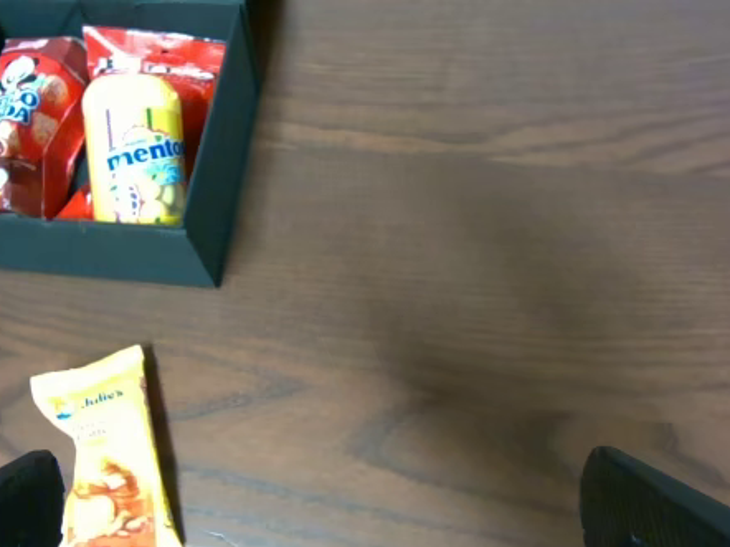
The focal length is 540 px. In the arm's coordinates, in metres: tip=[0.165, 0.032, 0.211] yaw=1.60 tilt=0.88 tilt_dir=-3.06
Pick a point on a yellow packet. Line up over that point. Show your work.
Yellow packet: pixel (118, 546)
Going straight down, the gripper lands at: (341, 533)
Error right in the image ≈ -0.118 m
Error up in the image ≈ -0.008 m
Image right, in the arm's axes = (cos(yaw), sin(yaw)) = (cos(1.60), sin(1.60)) = (-0.029, 1.000)
Image up, in the arm's axes = (-sin(yaw), cos(yaw)) = (-1.000, -0.029)
Move = error right × image right + error up × image up = -0.118 × (-0.029, 1.000) + (-0.008) × (-1.000, -0.029) = (0.011, -0.118) m
New position = tip + move = (0.165, 0.032) + (0.011, -0.118) = (0.176, -0.086) m
Length of the move = √(0.011² + (-0.118)²) = 0.119 m
Already lined up (within 0.02 m)? 0.119 ≥ 0.02, so no
